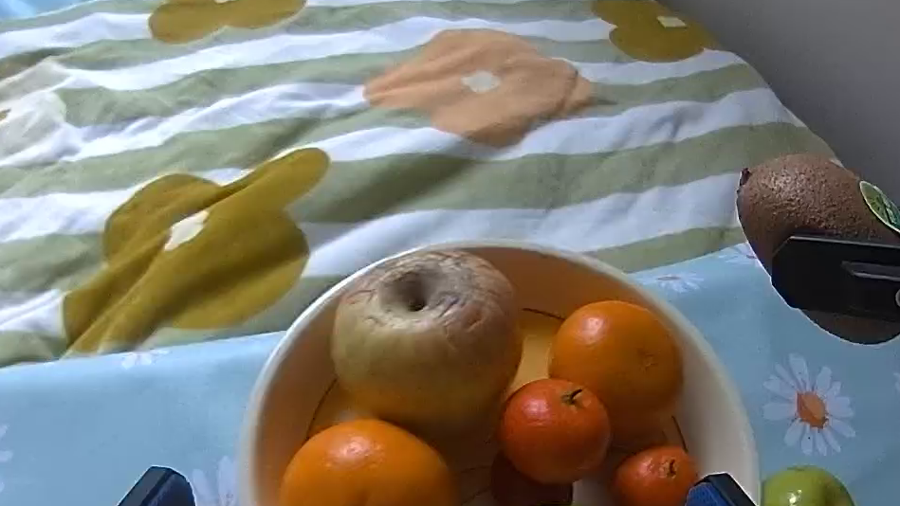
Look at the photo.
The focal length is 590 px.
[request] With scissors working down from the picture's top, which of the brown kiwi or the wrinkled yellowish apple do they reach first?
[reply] the brown kiwi
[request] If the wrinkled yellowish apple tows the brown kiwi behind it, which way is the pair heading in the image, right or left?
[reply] left
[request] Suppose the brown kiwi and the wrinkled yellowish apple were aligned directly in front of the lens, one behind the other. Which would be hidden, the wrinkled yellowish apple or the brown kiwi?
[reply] the wrinkled yellowish apple
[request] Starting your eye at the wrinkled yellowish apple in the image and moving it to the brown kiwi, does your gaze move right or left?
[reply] right
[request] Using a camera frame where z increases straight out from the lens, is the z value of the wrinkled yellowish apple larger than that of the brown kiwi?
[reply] yes
